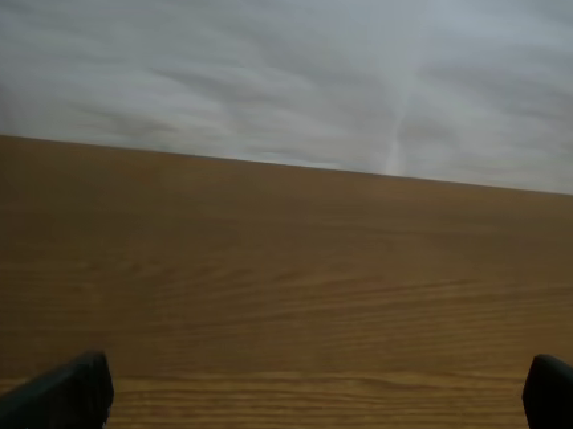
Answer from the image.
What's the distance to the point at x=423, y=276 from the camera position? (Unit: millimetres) 445 mm
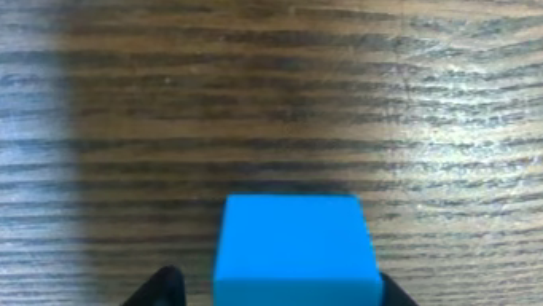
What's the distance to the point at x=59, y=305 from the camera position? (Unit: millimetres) 112 mm
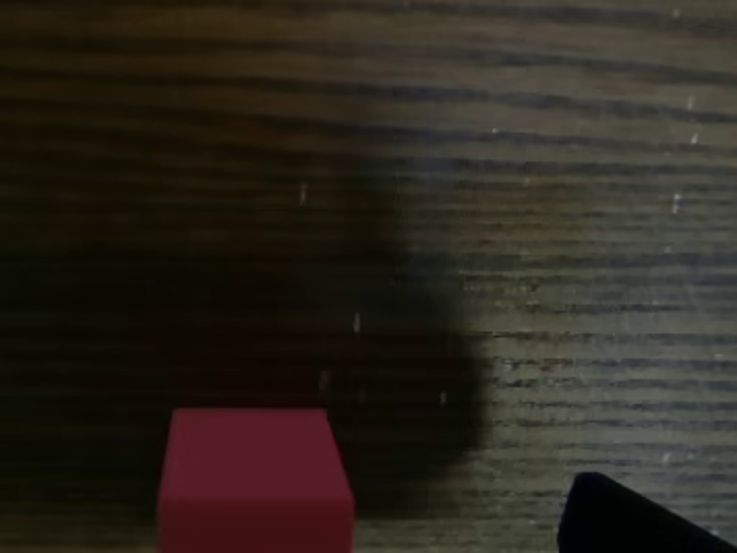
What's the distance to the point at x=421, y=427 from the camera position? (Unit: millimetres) 118 mm
